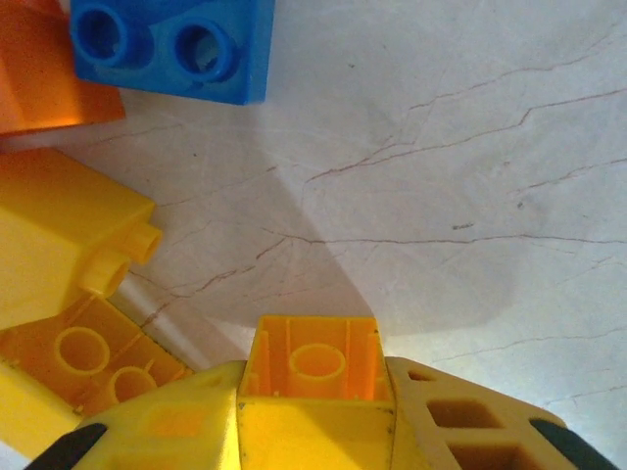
(1) camera to the blue brick @ x=172, y=44 distance pls
(Unit: centimetres) Just the number.
Solution: 6.1
(2) At what distance from the camera does the yellow brick @ x=59, y=235 appear (centimetres)? Just the number.
Solution: 6.7
(3) What's the 3D distance the blue brick @ x=172, y=44 to the yellow brick @ x=59, y=235 (centimetres)? Just the number.
Solution: 3.8
(4) Tell me whether the spot at x=298, y=231 is closer to the camera than the spot at x=292, y=430. Answer yes or no.
Solution: No
(5) From the camera, how far is the spot at x=291, y=267 (centimetres)? Just the number.
Solution: 10.0
(6) Depth of the spot at x=487, y=28 from the viewer (centimetres)? Just the number.
Solution: 7.9
(7) Looking at this photo, what's the depth of the spot at x=149, y=364 (centimetres)? Just the number.
Solution: 10.4
(8) What depth does the camera see the spot at x=221, y=383 at (centimetres)? Just the number.
Solution: 7.7
